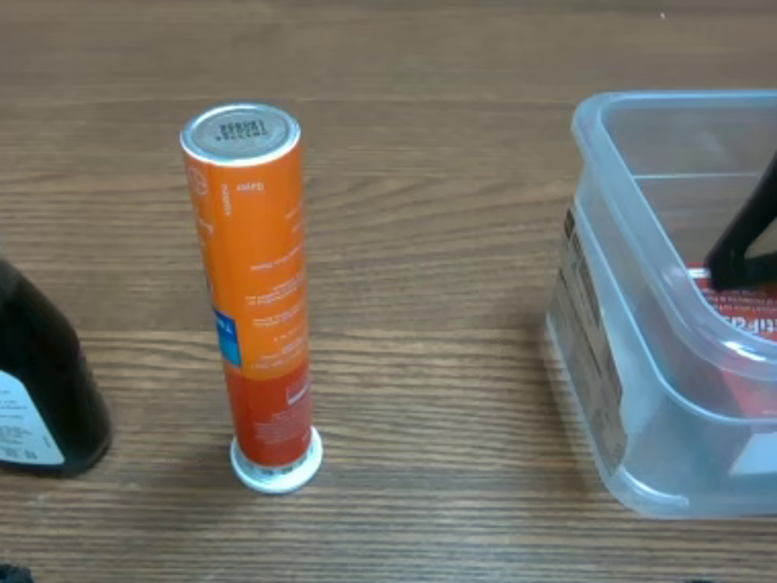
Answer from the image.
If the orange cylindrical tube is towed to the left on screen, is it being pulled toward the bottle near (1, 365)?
Yes.
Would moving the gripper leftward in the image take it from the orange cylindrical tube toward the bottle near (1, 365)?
Yes.
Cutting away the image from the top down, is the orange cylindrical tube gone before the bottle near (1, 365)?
Yes.
